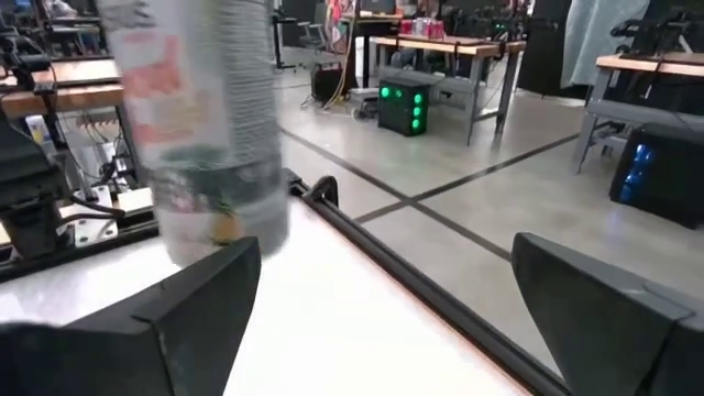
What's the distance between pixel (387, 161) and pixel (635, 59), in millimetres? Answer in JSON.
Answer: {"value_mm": 1718}
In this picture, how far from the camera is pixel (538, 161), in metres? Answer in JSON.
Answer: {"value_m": 2.942}
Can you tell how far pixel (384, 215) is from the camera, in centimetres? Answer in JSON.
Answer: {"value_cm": 220.6}
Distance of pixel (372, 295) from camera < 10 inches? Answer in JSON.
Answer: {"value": false}
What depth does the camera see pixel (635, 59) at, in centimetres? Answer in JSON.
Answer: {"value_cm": 212.9}
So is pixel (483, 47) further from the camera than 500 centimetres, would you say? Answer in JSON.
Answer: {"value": false}
